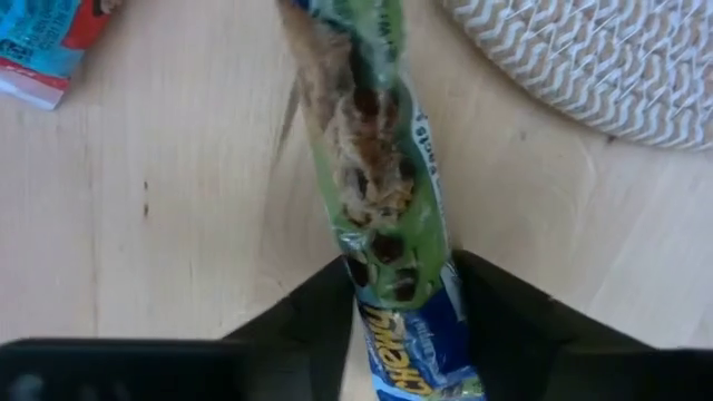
> Pixel (660, 319) vs the green-printed bar at (378, 189): is the first one farther from the camera?
Yes
> How far from the camera would you say pixel (116, 97) is? No need to be exact. Use a full sentence.
Seen from the camera, pixel (116, 97) lies at a depth of 9cm.
> Is pixel (374, 78) further back in the scene than pixel (292, 261)?
No
